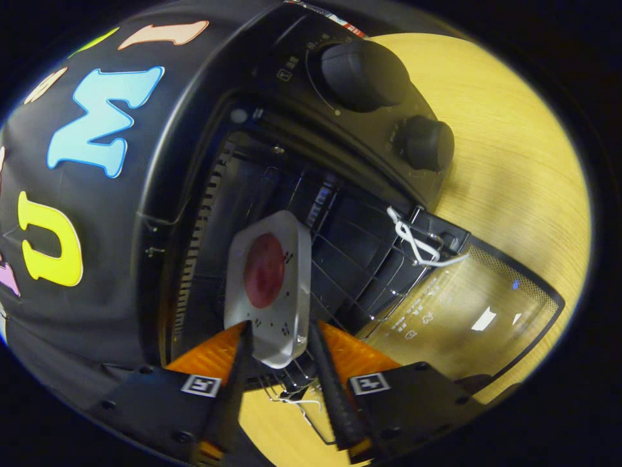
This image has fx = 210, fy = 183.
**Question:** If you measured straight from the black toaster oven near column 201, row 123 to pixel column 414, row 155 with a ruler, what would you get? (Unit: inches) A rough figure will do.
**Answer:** They're about 4 in apart.

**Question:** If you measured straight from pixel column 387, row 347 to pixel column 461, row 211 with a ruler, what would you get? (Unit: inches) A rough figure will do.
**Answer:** They're about 6 in apart.

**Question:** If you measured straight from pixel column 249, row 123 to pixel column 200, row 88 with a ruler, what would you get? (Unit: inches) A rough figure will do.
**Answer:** They're about 1 in apart.

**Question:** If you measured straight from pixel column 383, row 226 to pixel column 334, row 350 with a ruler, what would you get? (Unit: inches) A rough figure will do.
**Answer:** They're about 4 in apart.

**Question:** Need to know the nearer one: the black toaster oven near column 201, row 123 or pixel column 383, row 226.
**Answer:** Should be the black toaster oven near column 201, row 123.

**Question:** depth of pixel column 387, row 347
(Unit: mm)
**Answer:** 164 mm.

